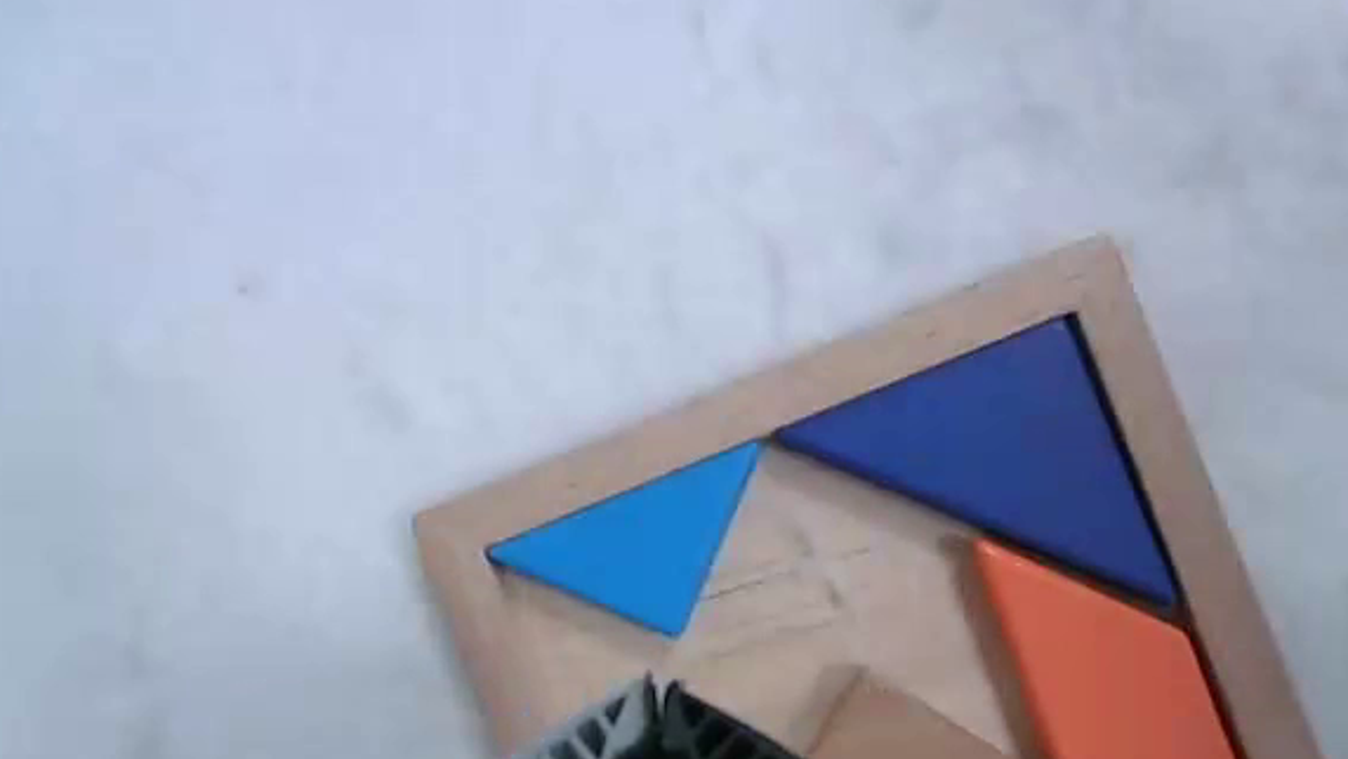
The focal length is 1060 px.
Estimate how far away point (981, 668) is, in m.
0.166
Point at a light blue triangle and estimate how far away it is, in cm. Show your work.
Pixel: (637, 540)
Edge pixels: (622, 494), (678, 632)
Span in the image = √((678 - 622)² + (632 - 494)²) = 149 px
Actual span ≈ 2.3 cm
Depth = focal length × actual span / span in the image = 1060 × 2.3 / 149 = 16.4 cm
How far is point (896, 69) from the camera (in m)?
0.173
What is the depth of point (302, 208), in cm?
18.2
